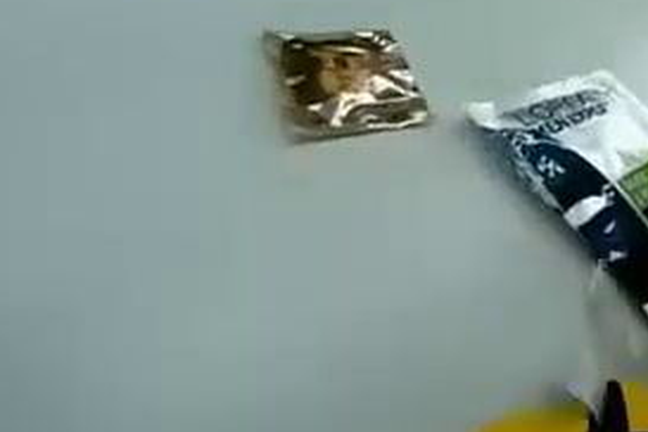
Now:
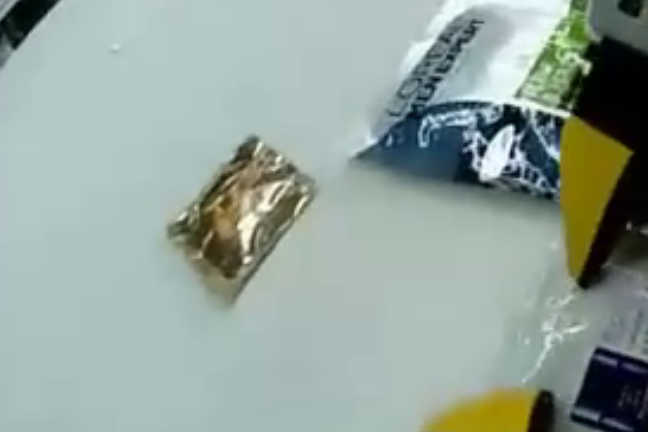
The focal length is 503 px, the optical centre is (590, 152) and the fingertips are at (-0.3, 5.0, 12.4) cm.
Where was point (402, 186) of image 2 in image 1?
[500, 177]
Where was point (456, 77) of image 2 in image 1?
[580, 133]
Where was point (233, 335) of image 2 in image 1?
[288, 179]
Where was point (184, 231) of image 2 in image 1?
[282, 50]
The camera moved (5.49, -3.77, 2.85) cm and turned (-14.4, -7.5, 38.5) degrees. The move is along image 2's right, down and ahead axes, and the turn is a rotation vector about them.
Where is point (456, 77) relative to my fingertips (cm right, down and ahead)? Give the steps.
Match in image 1: (580, 133)
Lens distortion: small
With the camera's turn undone = (580, 133) rotated by (14.4, 7.5, -38.5) degrees = (590, 1)
Disparity in x = 590 − 456 = 134 px
Pixels from centre = 590 − 590 = 0 px
Depth = (focal length × move right − pixels from centre × move ahead) / disparity = (503 × 5.49 − 0 × 2.85) / 134 = (2761.47 − 0) / 134 = 2761.47 / 134 = 20.6 cm
Right of the camera ≈ -5.7 cm
Down from the camera ≈ -3.2 cm
Offset = (right, down, depth) − fingertips = (-5.7, -3.2, 20.6) − (-0.3, 5.0, 12.4) = (-5.4, -8.2, 8.2) cm
If I closed now, would that point be between the fingertips? no
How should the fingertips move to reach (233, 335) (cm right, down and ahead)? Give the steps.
Match in image 1: (288, 179)
Lens distortion: too large to triangulate
Estimated depth ≈ 13.5 cm
Right of the camera ≈ -12.6 cm
Down from the camera ≈ 6.4 cm
Offset = (right, down, depth) − fingertips = (-12.6, 6.4, 13.5) − (-0.3, 5.0, 12.4) = (-12.3, 1.4, 1.1) cm
If I closed now, would that point be between the fingertips? no
